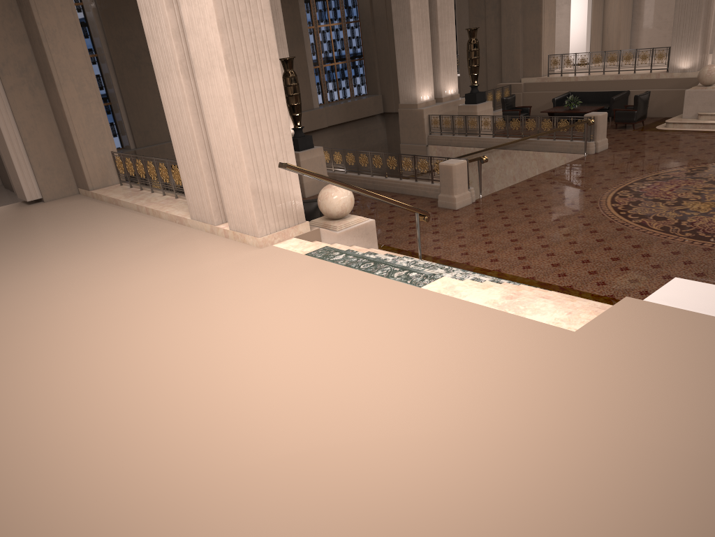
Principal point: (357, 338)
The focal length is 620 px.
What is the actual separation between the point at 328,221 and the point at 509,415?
5.30 metres

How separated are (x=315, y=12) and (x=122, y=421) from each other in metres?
22.1

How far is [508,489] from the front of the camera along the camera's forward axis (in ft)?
10.3

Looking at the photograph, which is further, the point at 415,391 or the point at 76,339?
the point at 76,339

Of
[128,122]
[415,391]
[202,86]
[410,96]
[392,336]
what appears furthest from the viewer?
[128,122]

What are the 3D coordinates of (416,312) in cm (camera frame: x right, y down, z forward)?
(50, -23, 521)

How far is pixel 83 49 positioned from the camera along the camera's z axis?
1066cm

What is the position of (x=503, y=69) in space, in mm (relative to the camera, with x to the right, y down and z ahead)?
(4749, -8742, 19971)

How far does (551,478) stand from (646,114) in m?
15.5

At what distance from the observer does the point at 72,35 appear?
1049cm

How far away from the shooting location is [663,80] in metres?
16.4

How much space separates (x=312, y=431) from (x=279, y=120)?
14.8 ft

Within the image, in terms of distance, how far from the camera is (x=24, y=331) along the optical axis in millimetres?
5900

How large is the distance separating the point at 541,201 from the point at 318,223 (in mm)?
4702

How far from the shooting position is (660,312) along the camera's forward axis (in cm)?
467

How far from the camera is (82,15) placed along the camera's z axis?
17.6 metres

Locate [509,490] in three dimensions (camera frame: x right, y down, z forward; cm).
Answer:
(78, 77, 315)

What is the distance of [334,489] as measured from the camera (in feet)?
10.9

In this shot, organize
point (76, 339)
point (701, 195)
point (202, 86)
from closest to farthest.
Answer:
point (76, 339) < point (202, 86) < point (701, 195)

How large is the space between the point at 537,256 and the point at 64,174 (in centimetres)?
882

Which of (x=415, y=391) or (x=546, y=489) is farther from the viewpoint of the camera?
(x=415, y=391)

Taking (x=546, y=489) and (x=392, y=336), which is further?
(x=392, y=336)

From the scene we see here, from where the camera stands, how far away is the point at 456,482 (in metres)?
3.25
